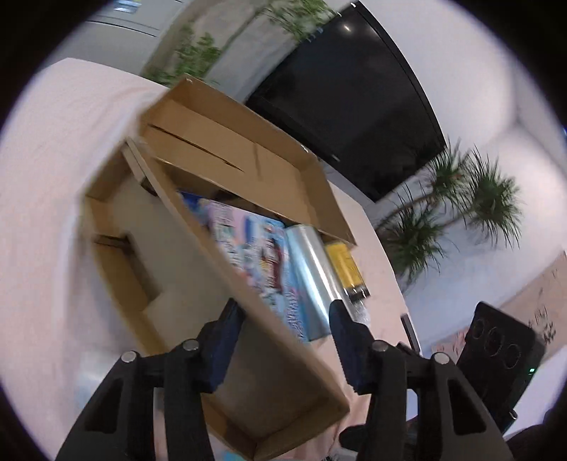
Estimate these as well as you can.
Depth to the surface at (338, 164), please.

110.5 centimetres or so.

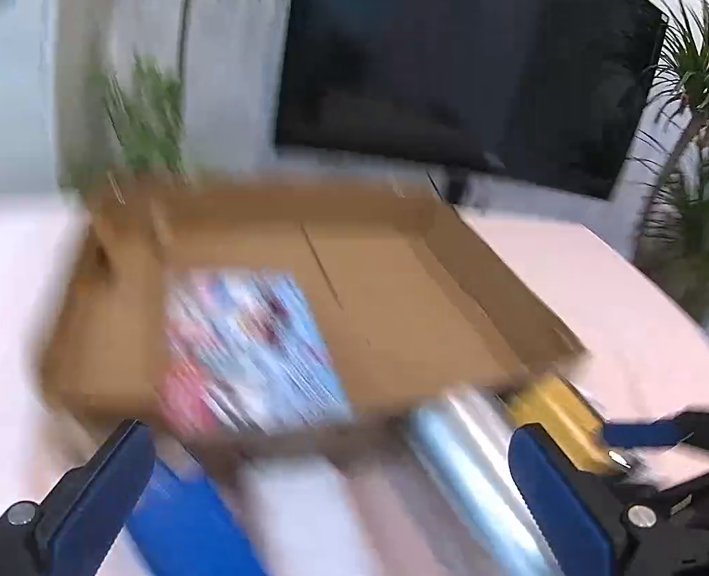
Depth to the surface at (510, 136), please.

100.8 centimetres or so.

